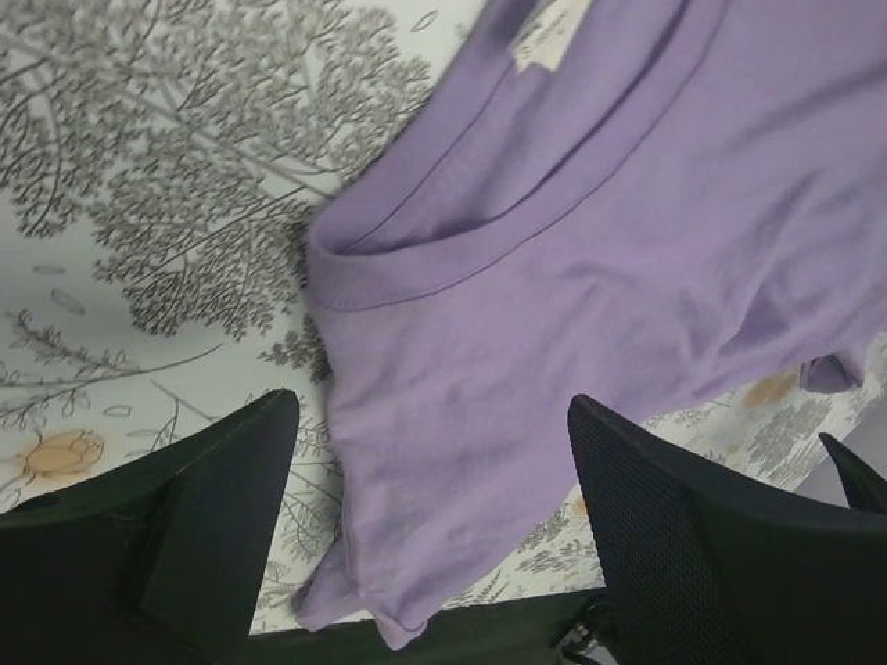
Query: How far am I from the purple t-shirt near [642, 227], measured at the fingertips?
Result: The purple t-shirt is located 14.2 cm from the end effector's fingertips.
